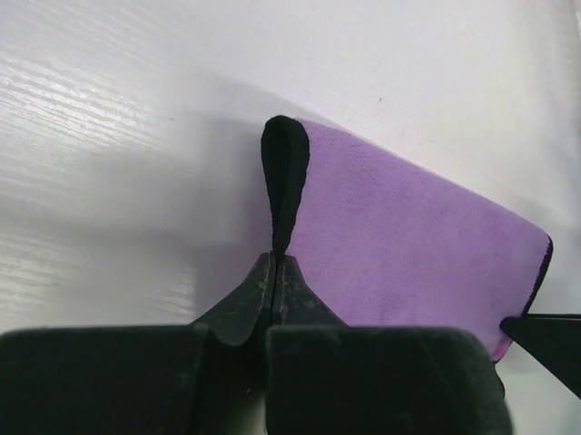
distance camera the point at column 83, row 16
Use a full sentence.

The point at column 83, row 16 lies at roughly 0.146 metres from the camera.

Is the point at column 366, row 185 nearer the camera than the point at column 466, row 218, or is it the reverse? Use a full sentence.

In the comparison between the point at column 366, row 185 and the point at column 466, row 218, the closer to the camera is the point at column 366, row 185.

Depth estimate for the point at column 349, row 130, please. Use a full sentence.

The estimated depth of the point at column 349, row 130 from the camera is 0.214 metres.

camera to the point at column 350, row 97 distance pls
Use a full sentence.

The point at column 350, row 97 is at a depth of 0.211 metres.

Measure how far the point at column 366, row 185 and the point at column 536, row 405 are from each other. Use a full sentence.

The distance separating the point at column 366, row 185 and the point at column 536, row 405 is roughly 0.342 metres.

